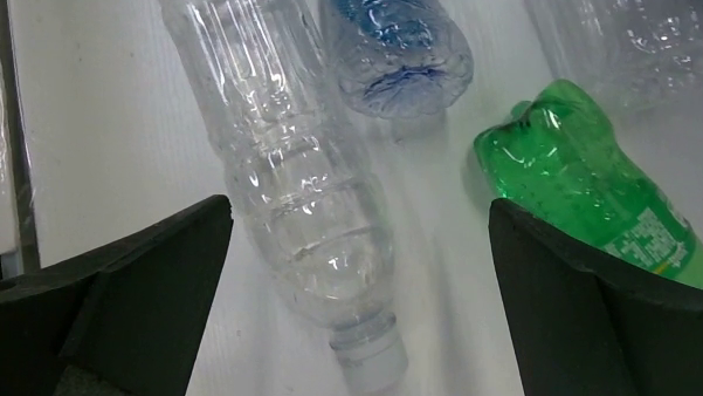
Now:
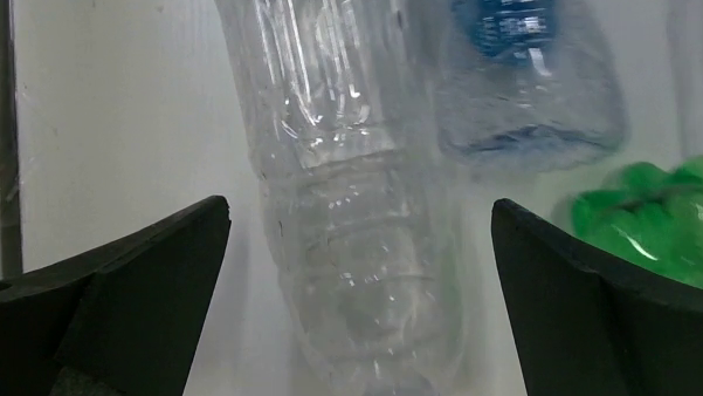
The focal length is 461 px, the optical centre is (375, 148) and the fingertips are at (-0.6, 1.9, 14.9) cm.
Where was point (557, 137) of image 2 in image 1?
[421, 74]
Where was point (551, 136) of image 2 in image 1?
[417, 74]
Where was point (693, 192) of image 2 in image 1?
[547, 105]
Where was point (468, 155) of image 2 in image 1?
[370, 105]
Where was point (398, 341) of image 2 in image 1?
[361, 287]
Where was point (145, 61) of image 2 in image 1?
[124, 95]
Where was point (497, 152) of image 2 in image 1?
[389, 99]
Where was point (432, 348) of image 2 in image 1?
[382, 280]
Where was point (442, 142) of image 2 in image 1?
[342, 95]
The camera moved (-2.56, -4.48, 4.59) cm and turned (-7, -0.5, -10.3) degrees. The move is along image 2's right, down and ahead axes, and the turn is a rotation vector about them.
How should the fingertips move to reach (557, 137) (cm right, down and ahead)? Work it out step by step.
In image 1: (421, 74)
Lens distortion: small
Corrected for the turn = (421, 74) rotated by (7, 0.5, 10.3) degrees = (444, 25)
Disparity in x = 444 - 557 = -113 px
Pixels from centre = 444 - 375 = 69 px
Depth = (focal length · move right - pixels from centre · move ahead) / disparity = (461 · (-2.56) - 69 · 4.59) / (-113) = (-1180.16 - 316.71) / (-113) = -1496.87 / (-113) = 13.2 cm
Right of the camera = (x - centre x) · depth / focal length = (557 - 375) · 13.2 / 461 = 5.2 cm
Down from the camera = (y - centre y) · depth / focal length = (137 - 148) · 13.2 / 461 = -0.3 cm
Offset = (right, down, depth) - fingertips = (5.2, -0.3, 13.2) - (-0.6, 1.9, 14.9) = (5.8, -2.2, -1.7) cm
If I closed now, would that point be between the fingertips? no
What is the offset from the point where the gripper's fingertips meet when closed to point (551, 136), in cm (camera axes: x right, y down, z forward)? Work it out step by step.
In image 1: (417, 74)
Lens distortion: small
Corrected for the turn = (417, 74) rotated by (7, 0.5, 10.3) degrees = (440, 24)
Disparity in y = 24 - 136 = -112 px
Pixels from centre = 24 - 148 = -124 px
Depth = (focal length · move down - pixels from centre · move ahead) / disparity = (461 · (-4.48) - (-124) · 4.59) / (-112) = (-2065.28 - (-569.16)) / (-112) = -1496.12 / (-112) = 13.4 cm
Right of the camera = (x - centre x) · depth / focal length = (551 - 375) · 13.4 / 461 = 5.1 cm
Down from the camera = (y - centre y) · depth / focal length = (136 - 148) · 13.4 / 461 = -0.3 cm
Offset = (right, down, depth) - fingertips = (5.1, -0.3, 13.4) - (-0.6, 1.9, 14.9) = (5.7, -2.2, -1.5) cm
If I closed now, would that point be between the fingertips? no
